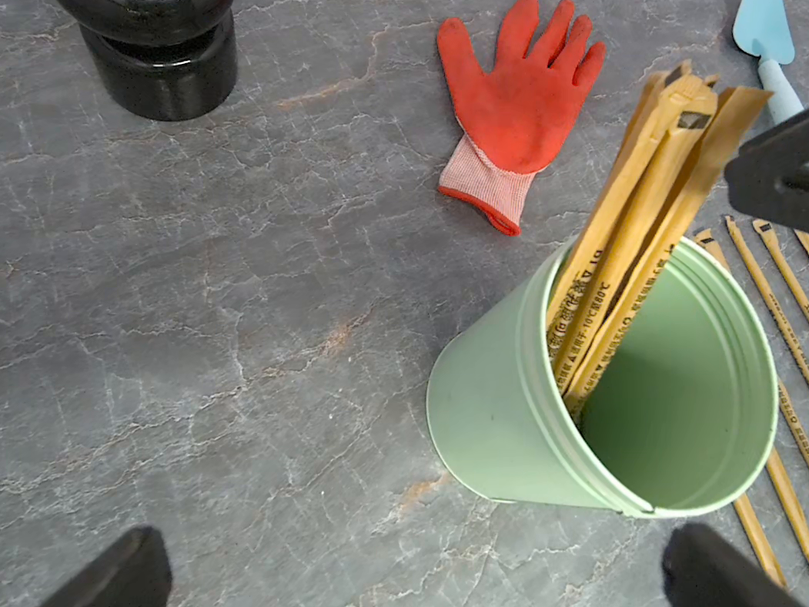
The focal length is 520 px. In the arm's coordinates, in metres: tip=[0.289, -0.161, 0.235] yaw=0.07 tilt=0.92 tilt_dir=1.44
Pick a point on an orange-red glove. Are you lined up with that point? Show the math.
Orange-red glove: at (520, 103)
Where the gripper would land, going straight down: (310, 530)
Error right in the image ≈ 0.145 m
Error up in the image ≈ 0.290 m
Image right, in the arm's axes = (cos(yaw), sin(yaw)) = (cos(0.07), sin(0.07)) = (0.998, 0.070)
Image up, in the arm's axes = (-sin(yaw), cos(yaw)) = (-0.070, 0.998)
Move = error right × image right + error up × image up = 0.145 × (0.998, 0.070) + 0.290 × (-0.070, 0.998) = (0.124, 0.300) m
Goal = tip + move = (0.289, -0.161) + (0.124, 0.300) = (0.413, 0.139) m
Length of the move = √(0.124² + 0.300²) = 0.325 m
Lined up (within 0.02 m)? 0.325 ≥ 0.02, so no
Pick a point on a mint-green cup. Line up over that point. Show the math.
Mint-green cup: at (674, 382)
Where the gripper would land, going straight down: (310, 530)
Error right in the image ≈ 0.163 m
Error up in the image ≈ 0.062 m
Image right, in the arm's axes = (cos(yaw), sin(yaw)) = (cos(0.07), sin(0.07)) = (0.998, 0.070)
Image up, in the arm's axes = (-sin(yaw), cos(yaw)) = (-0.070, 0.998)
Move = error right × image right + error up × image up = 0.163 × (0.998, 0.070) + 0.062 × (-0.070, 0.998) = (0.158, 0.073) m
Goal = tip + move = (0.289, -0.161) + (0.158, 0.073) = (0.447, -0.088) m
Length of the move = √(0.158² + 0.073²) = 0.174 m
Already lined up (within 0.02 m)? 0.174 ≥ 0.02, so no
